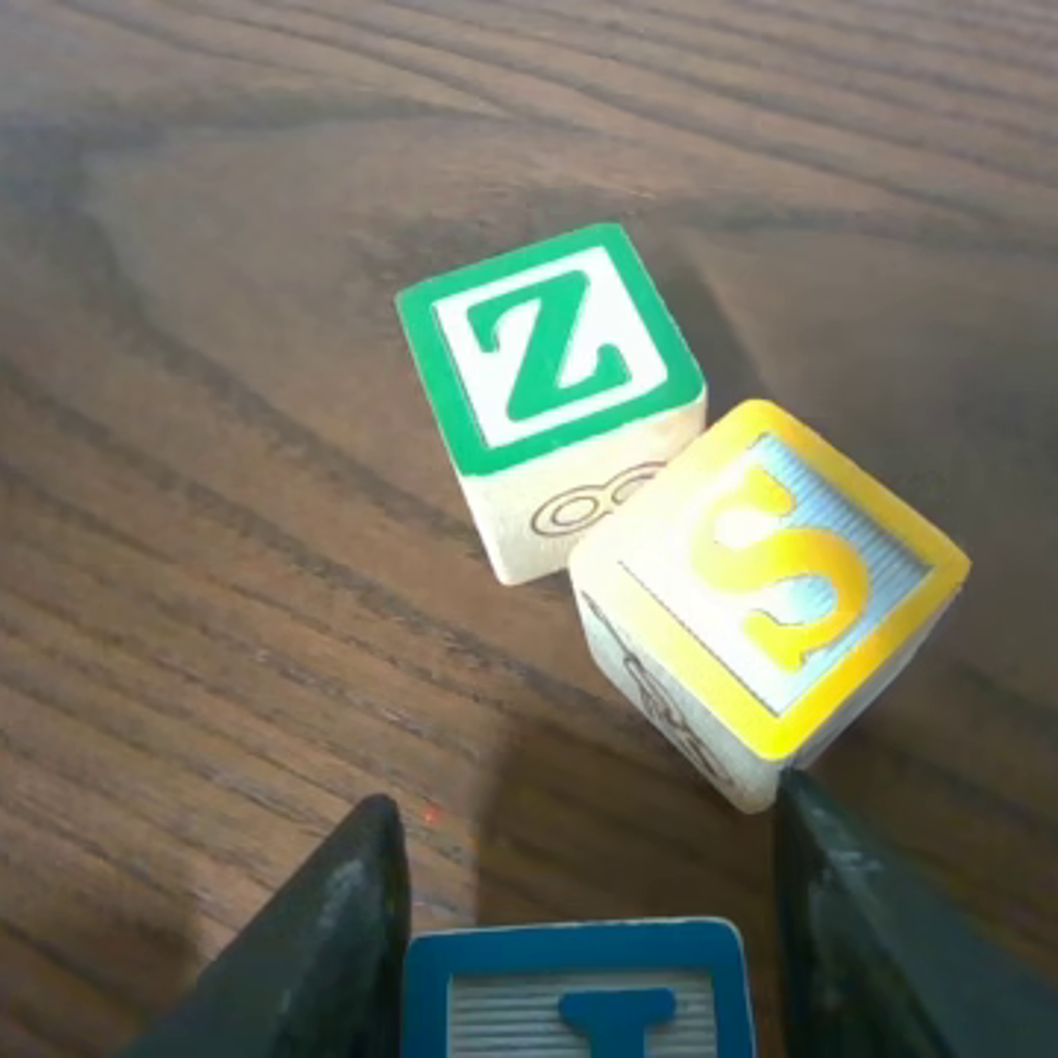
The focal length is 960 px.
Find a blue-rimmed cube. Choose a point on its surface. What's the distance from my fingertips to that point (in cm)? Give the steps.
Where the fingertips would meet: at (561, 874), depth ≈ 9.5 cm
Blue-rimmed cube: at (595, 988), depth ≈ 8.0 cm
Forward = object depth − fingertip depth = 8.0 − 9.5 = -1.5 cm
Right of the fingertips ≈ 0.3 cm
Down from the fingertips ≈ 0.4 cm
Distance = √(forward² + right² + down²) = √((-1.5)² + 0.3² + 0.4²) = 1.6 cm
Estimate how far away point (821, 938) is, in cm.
7.8
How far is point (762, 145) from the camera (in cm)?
16.3
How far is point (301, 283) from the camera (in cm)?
16.0
